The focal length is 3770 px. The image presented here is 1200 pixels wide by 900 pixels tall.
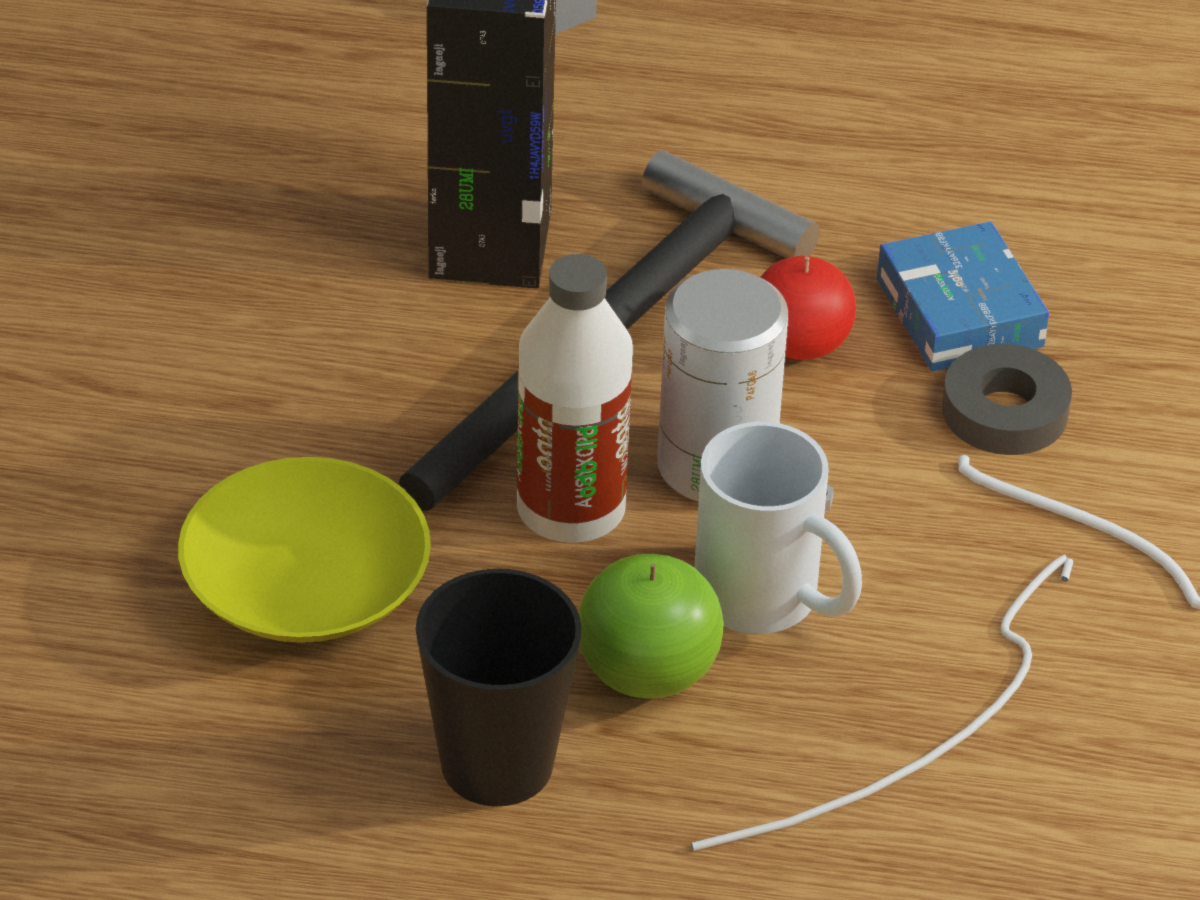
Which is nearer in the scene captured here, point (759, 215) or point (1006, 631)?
point (1006, 631)

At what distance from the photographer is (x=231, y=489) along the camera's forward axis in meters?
2.044

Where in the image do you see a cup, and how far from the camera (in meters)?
[498, 647], 1.928 meters

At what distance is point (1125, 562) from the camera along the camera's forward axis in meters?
2.058

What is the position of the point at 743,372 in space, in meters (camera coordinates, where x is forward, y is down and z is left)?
(2.010, -0.041, -0.077)

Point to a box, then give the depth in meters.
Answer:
(961, 293), 2.171 meters

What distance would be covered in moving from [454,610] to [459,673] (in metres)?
0.042

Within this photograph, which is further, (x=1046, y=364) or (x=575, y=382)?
(x=1046, y=364)

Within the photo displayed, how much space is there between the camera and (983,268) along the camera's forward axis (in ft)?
7.175

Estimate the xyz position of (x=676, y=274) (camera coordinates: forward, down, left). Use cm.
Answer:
(219.4, -10.2, -4.5)

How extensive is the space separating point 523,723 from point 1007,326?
17.62 inches

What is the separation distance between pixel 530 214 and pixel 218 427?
0.219 m

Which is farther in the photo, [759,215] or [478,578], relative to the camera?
[759,215]

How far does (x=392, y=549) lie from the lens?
2035 mm

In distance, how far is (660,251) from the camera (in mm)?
2195

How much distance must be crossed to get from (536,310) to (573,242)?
2.54 inches

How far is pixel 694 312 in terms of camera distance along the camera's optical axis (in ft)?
6.605

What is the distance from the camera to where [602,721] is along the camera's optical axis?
1965 millimetres

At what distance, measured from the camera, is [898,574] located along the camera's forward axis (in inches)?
80.61
